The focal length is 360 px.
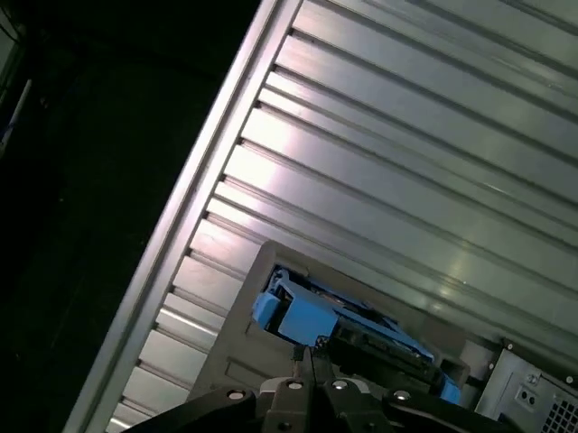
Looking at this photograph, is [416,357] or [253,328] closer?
[416,357]

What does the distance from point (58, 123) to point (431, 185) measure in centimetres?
120.9

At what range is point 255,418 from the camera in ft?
0.365

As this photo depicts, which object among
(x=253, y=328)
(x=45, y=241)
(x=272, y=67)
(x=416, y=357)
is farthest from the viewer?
(x=45, y=241)

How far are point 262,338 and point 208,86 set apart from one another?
38.62 inches

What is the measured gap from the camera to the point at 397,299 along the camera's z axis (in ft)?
1.140

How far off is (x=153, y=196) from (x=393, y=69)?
935 mm

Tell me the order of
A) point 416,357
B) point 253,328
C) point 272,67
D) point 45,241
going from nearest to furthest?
point 416,357
point 253,328
point 272,67
point 45,241

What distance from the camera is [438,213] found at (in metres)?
0.347

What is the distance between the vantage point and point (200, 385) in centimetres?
33.6

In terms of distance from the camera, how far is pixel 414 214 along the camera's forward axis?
34.7 centimetres

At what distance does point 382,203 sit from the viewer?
1.140 ft

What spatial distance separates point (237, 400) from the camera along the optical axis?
10.8 centimetres

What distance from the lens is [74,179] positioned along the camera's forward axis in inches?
44.52

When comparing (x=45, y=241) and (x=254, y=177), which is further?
(x=45, y=241)

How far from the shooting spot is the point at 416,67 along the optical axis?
34.8 centimetres

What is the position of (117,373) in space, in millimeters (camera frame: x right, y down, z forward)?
(-166, 149, 347)

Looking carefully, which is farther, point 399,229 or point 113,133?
point 113,133

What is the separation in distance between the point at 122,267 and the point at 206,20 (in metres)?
0.829

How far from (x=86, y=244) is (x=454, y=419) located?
1.233 metres

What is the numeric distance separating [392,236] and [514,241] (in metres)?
0.121

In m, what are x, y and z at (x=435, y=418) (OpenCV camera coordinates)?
(0.043, 0.057, 0.103)

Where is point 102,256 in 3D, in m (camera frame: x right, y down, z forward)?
(-0.584, 0.111, 1.122)
